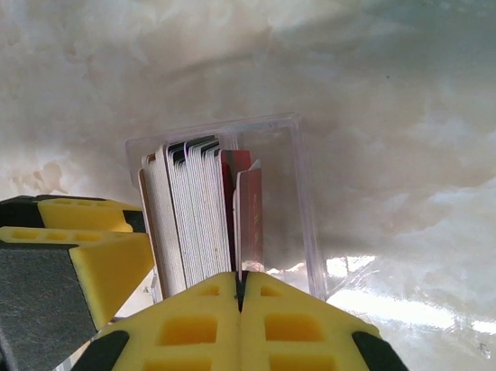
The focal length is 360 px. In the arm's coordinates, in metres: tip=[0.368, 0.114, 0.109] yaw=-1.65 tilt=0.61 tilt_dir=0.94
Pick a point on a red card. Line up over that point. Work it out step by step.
Red card: at (250, 209)
Where the gripper would land: (341, 203)
Gap right in the image: about -0.017 m
Gap up in the image: about 0.011 m
Image right, in the arm's axes = (cos(yaw), sin(yaw)) = (cos(-1.65), sin(-1.65)) = (-0.079, -0.997)
Image up, in the arm's axes = (-sin(yaw), cos(yaw)) = (0.997, -0.079)
Move = gap right * image right + gap up * image up = -0.017 * (-0.079, -0.997) + 0.011 * (0.997, -0.079) = (0.012, 0.016) m
Goal = tip + move = (0.368, 0.114) + (0.012, 0.016) = (0.380, 0.130) m
Distance to move = sqrt(0.012^2 + 0.016^2) = 0.02000 m
Lined up to begin with (within 0.02 m)? 0.02000 >= 0.02, so no
